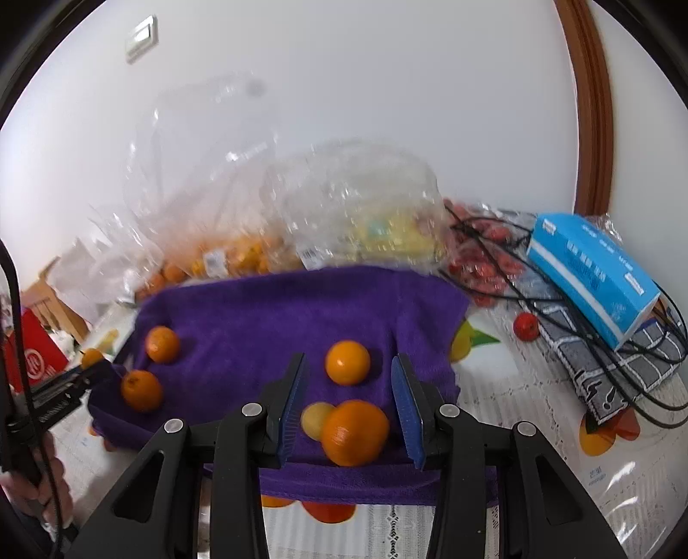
Question: Now determine: the large mandarin seen at (x=355, y=432) or pixel (x=172, y=388), which is farther from the camera?
Options: pixel (x=172, y=388) | the large mandarin seen at (x=355, y=432)
Answer: pixel (x=172, y=388)

Question: Does the camera see the small orange seen at (x=347, y=362) from a shorter distance than the purple towel seen at (x=267, y=310)?
Options: No | Yes
Answer: Yes

Question: Tell me the depth offset from pixel (x=480, y=364) to pixel (x=218, y=161).
Options: 13.1 centimeters | 7.8 centimeters | 2.7 centimeters | 4.6 centimeters
Answer: 4.6 centimeters

Question: Tell which is farther away: pixel (x=210, y=360) or pixel (x=290, y=166).
Options: pixel (x=290, y=166) | pixel (x=210, y=360)
Answer: pixel (x=210, y=360)

Question: Depth reading at pixel (x=365, y=65)?
Options: 28.4 centimeters | 13.6 centimeters
Answer: 28.4 centimeters

